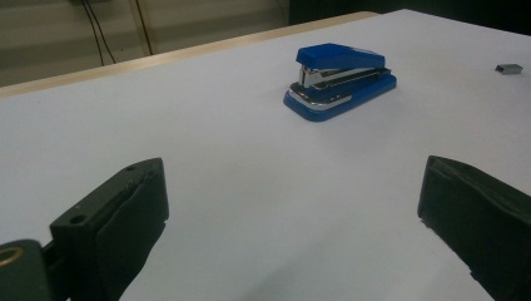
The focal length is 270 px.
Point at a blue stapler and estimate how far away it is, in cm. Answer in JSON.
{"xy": [346, 77], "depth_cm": 28.1}
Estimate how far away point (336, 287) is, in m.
0.14
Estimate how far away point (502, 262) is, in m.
0.06
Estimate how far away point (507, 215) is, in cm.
6.1
